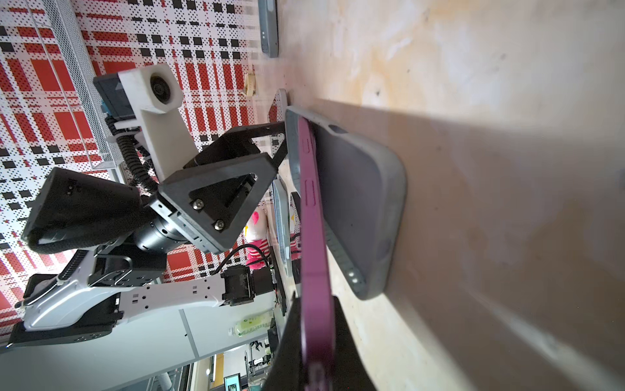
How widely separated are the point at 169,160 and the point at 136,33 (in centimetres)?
65.9

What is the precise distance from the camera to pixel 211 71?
67.2 centimetres

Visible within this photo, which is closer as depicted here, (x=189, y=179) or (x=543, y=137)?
(x=543, y=137)

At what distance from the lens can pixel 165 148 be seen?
0.179 metres

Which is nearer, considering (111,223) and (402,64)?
(402,64)

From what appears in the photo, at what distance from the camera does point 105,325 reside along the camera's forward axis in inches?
15.08

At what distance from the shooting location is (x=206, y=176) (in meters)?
0.152

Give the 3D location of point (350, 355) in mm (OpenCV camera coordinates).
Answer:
(10, 45, 63)

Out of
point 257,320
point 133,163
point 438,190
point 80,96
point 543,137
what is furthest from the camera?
point 257,320

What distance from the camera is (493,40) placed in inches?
1.91

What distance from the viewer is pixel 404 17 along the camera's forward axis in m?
0.071

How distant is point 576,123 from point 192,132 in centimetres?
82.3

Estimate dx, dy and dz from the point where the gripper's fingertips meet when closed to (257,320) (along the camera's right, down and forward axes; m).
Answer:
(-0.284, 0.535, 0.959)

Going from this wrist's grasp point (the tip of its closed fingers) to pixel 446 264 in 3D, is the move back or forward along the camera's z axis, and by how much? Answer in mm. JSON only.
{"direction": "back", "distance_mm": 24}

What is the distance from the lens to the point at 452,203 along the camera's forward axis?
64 millimetres

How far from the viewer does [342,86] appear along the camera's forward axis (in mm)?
118

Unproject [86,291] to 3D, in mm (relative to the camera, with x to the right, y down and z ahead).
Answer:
(-301, 124, 285)

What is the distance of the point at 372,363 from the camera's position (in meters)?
0.132

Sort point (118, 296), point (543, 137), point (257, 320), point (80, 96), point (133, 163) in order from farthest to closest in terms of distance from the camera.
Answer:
point (257, 320) → point (80, 96) → point (118, 296) → point (133, 163) → point (543, 137)

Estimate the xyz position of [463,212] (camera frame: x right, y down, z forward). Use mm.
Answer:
(41, 6, 62)

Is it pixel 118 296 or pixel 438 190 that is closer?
pixel 438 190

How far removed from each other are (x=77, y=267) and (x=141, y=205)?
184mm

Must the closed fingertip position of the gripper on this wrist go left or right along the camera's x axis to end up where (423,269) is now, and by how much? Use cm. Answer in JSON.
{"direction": "right", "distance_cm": 4.0}

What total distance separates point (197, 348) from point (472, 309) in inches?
52.28

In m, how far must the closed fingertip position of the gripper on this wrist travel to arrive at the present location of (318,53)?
0.144

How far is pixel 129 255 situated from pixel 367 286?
26.7cm

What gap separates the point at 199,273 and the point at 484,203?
1015 millimetres
